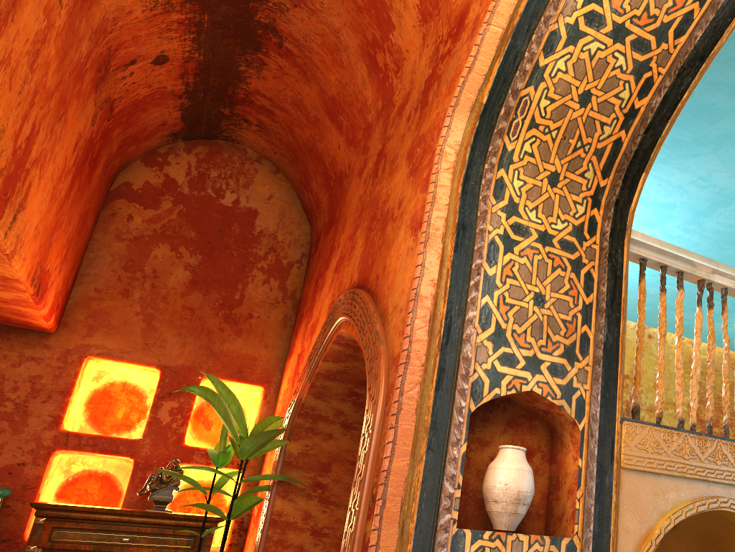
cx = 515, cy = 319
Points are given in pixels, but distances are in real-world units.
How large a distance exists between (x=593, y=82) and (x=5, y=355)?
5.68 meters

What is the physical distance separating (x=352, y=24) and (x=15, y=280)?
10.00 ft

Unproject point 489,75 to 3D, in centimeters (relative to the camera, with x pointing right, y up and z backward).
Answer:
(-15, 121, -304)

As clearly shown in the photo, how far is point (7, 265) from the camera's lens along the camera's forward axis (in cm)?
401

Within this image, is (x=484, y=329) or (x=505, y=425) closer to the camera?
(x=484, y=329)

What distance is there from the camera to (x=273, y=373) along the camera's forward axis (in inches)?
259

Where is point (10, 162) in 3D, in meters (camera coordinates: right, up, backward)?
(-2.84, 0.88, -3.42)

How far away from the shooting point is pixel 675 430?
3391mm

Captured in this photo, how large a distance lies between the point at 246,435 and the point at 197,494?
1839 mm

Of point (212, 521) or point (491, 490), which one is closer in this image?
point (491, 490)

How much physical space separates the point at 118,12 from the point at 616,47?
3654 mm

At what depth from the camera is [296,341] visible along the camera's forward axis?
6.35 m

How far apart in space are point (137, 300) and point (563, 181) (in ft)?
16.1

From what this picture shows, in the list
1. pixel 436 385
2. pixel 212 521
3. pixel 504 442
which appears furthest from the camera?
pixel 212 521

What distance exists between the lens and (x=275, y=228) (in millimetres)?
6970

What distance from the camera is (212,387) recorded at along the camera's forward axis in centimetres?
679

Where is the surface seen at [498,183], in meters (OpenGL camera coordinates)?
(-0.10, 0.71, -3.18)

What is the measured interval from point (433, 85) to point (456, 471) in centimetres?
244

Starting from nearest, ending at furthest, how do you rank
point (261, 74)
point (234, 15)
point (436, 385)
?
point (436, 385) → point (234, 15) → point (261, 74)

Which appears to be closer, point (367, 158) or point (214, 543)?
point (367, 158)

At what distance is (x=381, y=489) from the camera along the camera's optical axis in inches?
101

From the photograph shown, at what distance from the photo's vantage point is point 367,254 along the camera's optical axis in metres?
4.34

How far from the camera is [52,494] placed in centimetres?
604
